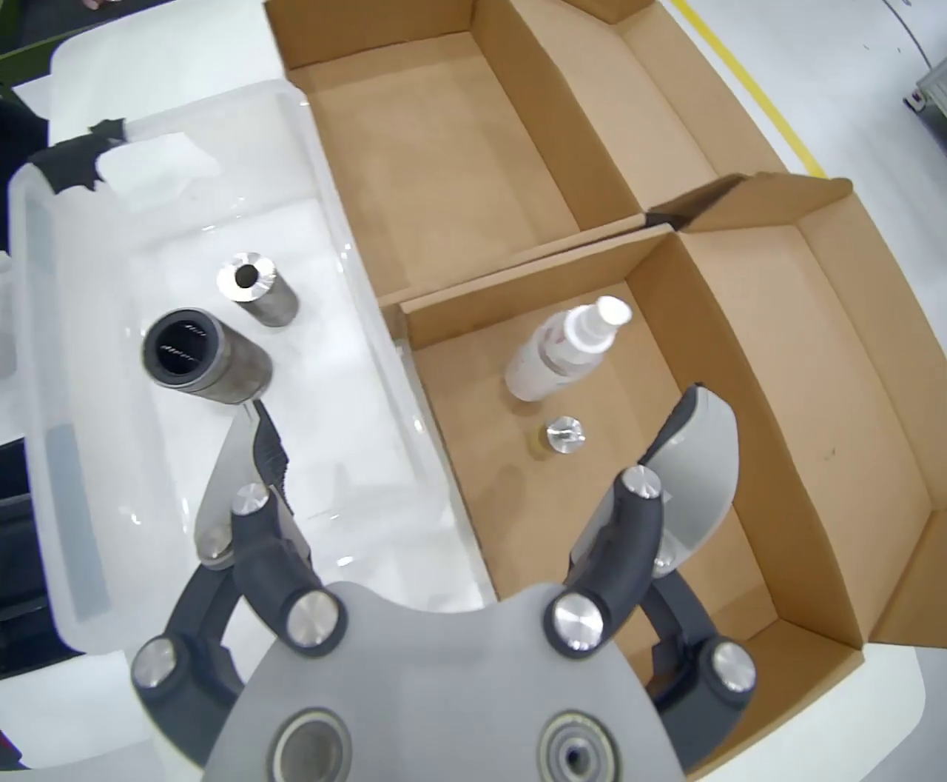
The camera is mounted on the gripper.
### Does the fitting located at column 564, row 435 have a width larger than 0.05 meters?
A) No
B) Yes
A

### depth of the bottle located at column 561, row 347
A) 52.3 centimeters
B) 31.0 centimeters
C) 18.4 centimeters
C

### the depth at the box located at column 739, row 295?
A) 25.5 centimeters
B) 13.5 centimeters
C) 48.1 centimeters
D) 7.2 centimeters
A

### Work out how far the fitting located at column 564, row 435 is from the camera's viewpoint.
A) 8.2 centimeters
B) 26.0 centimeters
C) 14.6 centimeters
B

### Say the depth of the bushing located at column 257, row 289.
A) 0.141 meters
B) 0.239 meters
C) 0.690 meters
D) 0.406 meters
B

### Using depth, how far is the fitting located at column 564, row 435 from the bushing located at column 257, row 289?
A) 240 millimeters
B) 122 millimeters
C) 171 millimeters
A

